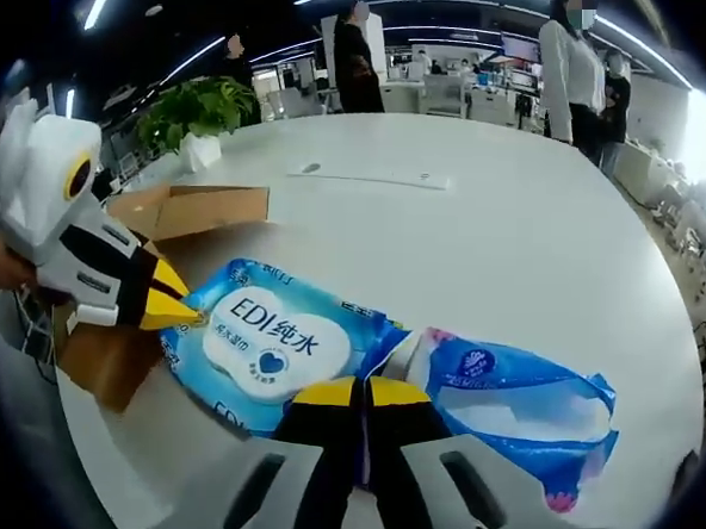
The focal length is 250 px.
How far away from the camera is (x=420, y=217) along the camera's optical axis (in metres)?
0.286

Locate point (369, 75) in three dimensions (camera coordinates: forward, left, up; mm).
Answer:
(1274, -93, 1210)

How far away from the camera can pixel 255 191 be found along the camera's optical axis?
26.4 centimetres

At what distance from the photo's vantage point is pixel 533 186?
32.8 cm

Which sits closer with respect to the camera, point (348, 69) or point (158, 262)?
point (158, 262)

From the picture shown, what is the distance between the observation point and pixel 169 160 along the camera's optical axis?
1.015 metres

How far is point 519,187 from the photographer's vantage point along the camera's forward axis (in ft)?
1.068

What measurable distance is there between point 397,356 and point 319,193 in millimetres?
273

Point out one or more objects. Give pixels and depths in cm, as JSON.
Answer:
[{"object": "wrapper", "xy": [520, 403], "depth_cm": 7.8}, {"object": "potted plant", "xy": [198, 111], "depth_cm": 48.8}, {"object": "cardboard box", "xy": [186, 209], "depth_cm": 18.5}]

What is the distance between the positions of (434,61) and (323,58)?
2428mm

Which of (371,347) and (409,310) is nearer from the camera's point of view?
(371,347)

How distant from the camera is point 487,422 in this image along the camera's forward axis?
7.9cm

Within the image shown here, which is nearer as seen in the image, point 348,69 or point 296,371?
point 296,371

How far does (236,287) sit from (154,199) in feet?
1.242

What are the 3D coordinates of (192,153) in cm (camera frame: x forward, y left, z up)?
(58.0, 47.6, 33.0)

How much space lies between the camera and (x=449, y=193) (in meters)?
0.322

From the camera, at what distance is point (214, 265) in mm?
270

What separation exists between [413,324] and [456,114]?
2956mm
